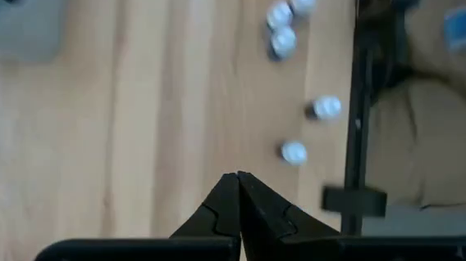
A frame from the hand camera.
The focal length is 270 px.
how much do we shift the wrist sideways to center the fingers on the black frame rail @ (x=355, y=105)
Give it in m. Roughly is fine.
right: 0.13
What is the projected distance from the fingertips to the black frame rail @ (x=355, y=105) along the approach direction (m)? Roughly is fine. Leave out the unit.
0.16
